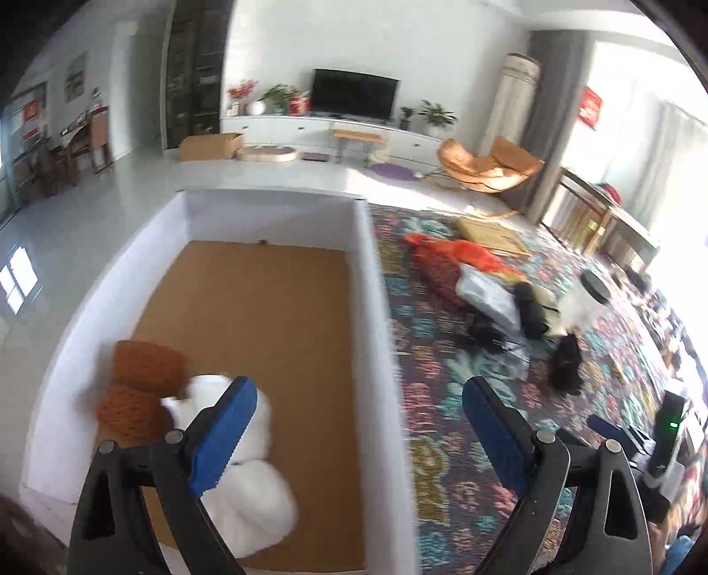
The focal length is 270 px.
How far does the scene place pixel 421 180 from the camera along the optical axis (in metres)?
2.34

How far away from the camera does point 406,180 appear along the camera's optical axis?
90.17 inches

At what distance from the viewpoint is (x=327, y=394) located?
273mm

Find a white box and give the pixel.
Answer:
[376, 283]

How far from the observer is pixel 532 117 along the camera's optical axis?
1878 mm

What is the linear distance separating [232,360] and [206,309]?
0.293 feet

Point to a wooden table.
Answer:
[606, 212]

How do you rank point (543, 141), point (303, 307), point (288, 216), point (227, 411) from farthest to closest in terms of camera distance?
point (543, 141) → point (288, 216) → point (303, 307) → point (227, 411)

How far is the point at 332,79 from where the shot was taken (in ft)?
6.65

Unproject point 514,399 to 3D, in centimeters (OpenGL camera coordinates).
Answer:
(20.9, -12.6, -30.5)

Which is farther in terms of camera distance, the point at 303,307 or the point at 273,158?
the point at 273,158

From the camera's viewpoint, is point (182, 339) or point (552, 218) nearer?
point (182, 339)

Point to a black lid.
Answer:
[596,285]

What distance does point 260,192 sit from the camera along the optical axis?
36.0 centimetres

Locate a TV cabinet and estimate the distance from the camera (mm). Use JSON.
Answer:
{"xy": [331, 125], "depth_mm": 2293}

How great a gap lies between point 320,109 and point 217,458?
302.3 centimetres

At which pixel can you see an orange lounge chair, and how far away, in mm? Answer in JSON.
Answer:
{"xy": [487, 166], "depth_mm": 1739}

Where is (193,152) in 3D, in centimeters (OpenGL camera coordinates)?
(-163.7, 151.5, -204.0)

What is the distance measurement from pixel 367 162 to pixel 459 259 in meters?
2.51

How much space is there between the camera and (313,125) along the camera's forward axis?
7.494 feet

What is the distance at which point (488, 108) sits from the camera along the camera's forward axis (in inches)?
85.64

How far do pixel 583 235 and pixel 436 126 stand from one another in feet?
6.02
